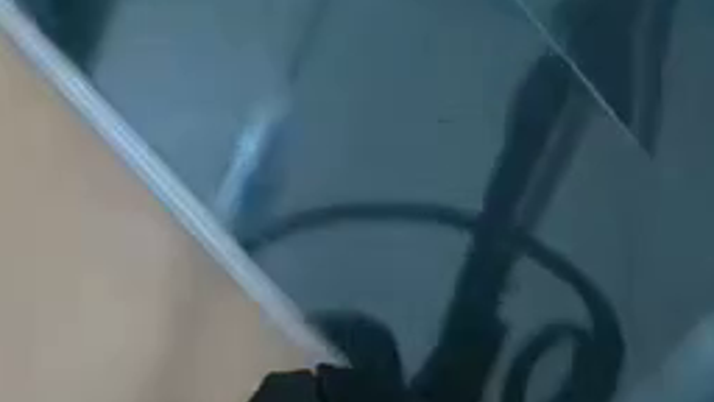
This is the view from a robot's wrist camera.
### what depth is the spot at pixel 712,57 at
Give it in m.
approximately 0.135 m

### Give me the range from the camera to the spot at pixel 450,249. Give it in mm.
approximately 127 mm

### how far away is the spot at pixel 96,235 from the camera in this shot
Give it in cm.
approximately 12.4 cm

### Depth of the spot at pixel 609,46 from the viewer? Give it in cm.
approximately 13.4 cm

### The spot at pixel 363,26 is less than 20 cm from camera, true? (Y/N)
Y

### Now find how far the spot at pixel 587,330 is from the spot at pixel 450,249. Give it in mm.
approximately 21 mm

